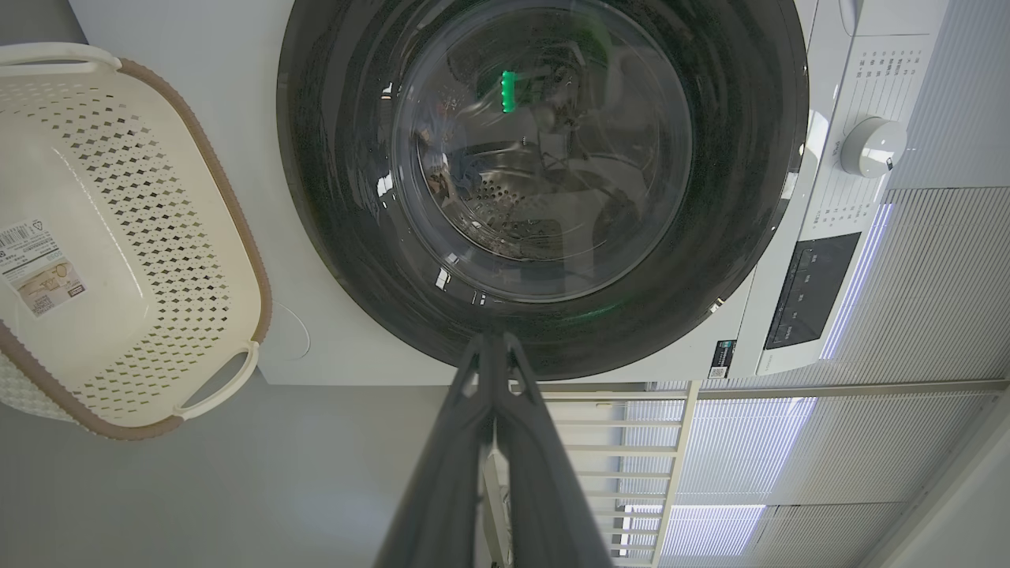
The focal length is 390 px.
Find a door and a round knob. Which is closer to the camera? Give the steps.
Door: pixel (544, 181), depth: about 41.4 cm
Round knob: pixel (872, 146), depth: about 31.0 cm
Depths: 31.0 < 41.4
Answer: round knob
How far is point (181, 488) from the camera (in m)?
0.453
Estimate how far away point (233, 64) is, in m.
0.347
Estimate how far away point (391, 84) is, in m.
0.346
